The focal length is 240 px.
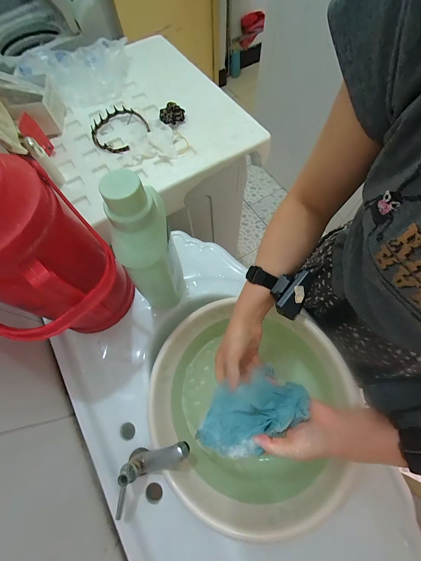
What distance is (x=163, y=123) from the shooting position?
2.068ft

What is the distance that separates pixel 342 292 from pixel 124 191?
1.133 feet

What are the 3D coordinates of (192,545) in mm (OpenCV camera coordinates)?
(-28, 421, 383)

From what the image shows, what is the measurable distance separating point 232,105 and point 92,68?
1.476 ft

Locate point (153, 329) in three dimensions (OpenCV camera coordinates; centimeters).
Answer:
(-11.7, 10.1, 49.5)

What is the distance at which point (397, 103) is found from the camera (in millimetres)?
174

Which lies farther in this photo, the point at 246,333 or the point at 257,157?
the point at 257,157

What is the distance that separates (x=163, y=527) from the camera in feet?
1.26

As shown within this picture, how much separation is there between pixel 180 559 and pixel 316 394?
0.33 m

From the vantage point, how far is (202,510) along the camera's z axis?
345 millimetres

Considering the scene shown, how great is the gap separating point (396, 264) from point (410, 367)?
23.6cm

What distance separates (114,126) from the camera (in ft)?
2.19

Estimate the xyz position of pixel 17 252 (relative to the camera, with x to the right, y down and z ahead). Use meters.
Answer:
(-0.200, -0.029, 0.250)

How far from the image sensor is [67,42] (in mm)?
898

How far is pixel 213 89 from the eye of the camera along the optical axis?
759mm

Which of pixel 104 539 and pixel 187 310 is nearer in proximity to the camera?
pixel 104 539

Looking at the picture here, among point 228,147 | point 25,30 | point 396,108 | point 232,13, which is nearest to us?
point 396,108

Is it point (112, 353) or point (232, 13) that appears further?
point (232, 13)

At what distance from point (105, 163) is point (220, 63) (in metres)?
2.29

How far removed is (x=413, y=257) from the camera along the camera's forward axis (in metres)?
0.20

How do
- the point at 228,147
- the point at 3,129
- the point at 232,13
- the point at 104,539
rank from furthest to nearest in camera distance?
the point at 232,13 > the point at 228,147 > the point at 3,129 > the point at 104,539

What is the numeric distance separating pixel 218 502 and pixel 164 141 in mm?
750

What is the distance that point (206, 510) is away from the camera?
0.35 meters
